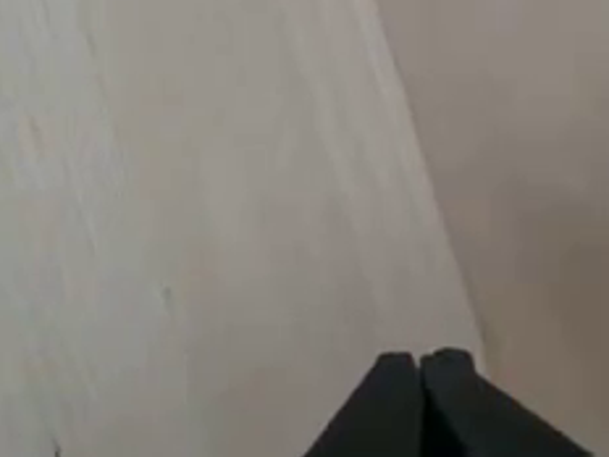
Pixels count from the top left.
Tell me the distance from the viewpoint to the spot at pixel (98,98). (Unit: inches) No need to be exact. 6 in.
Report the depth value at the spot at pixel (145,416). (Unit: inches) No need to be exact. 6 in.
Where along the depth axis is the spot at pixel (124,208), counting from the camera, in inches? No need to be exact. 6 in.
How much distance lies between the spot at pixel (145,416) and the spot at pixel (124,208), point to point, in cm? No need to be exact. 4 cm.
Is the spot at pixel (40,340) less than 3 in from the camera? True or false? False.
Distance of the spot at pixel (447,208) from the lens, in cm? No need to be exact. 13 cm.
